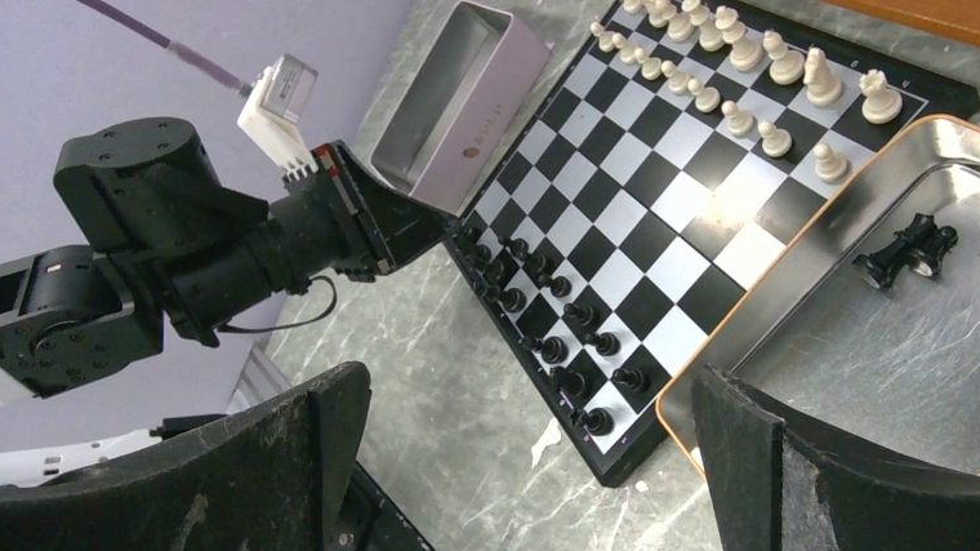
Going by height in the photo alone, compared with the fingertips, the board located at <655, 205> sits higher.
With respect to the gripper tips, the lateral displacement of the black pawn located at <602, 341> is 3.8 centimetres right.
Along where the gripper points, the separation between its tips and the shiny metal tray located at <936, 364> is 6.3 centimetres.
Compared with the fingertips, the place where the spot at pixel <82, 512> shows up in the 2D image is lower.
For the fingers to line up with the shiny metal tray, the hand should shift 18.3 centimetres right.
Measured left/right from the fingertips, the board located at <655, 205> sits 7.4 centimetres right.
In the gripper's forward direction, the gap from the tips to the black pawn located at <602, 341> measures 12.9 centimetres.
